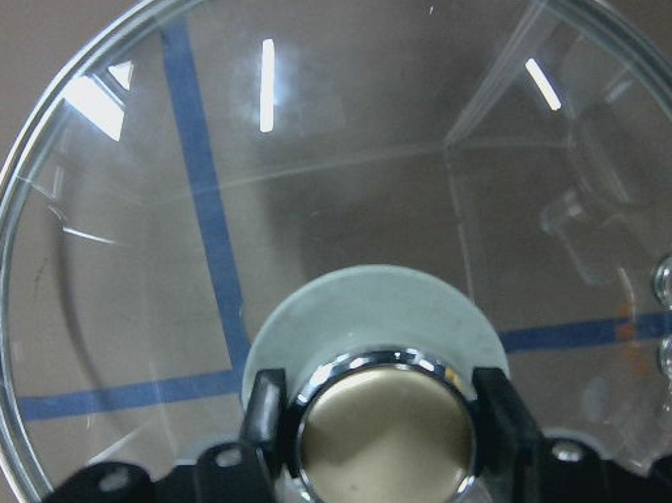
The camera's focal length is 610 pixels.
how about the spot at 419,391, is it farther than 10 inches from the camera
Answer:
nope
From the camera's point of view, is the spot at 429,447 more than 7.3 inches away?
Answer:
nope
From the camera, how far is the spot at 256,469? (Unit: inches) Roughly is fine. Spell it out.
Answer:
four inches
Given 10 inches, is the spot at 656,59 nearer the camera than that?
Answer:
yep
Straight-line distance, the spot at 656,59 to the spot at 429,447? (Unit: inches) Roughly is fine. Spell it out.
Answer:
five inches
